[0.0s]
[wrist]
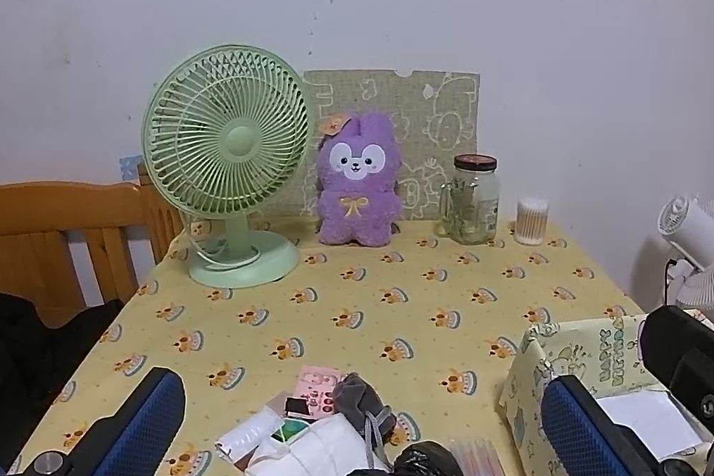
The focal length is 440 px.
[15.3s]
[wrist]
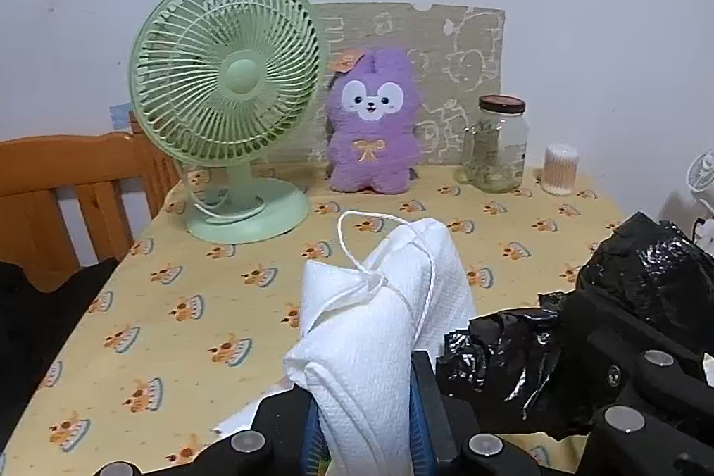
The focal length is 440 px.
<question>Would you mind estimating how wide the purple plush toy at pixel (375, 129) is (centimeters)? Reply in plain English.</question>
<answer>Side to side, the width of the purple plush toy at pixel (375, 129) is about 13.2 centimeters.</answer>
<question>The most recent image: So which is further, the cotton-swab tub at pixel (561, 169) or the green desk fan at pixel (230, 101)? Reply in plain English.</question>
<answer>Of the pair the cotton-swab tub at pixel (561, 169) and the green desk fan at pixel (230, 101), the one farther out is the cotton-swab tub.</answer>
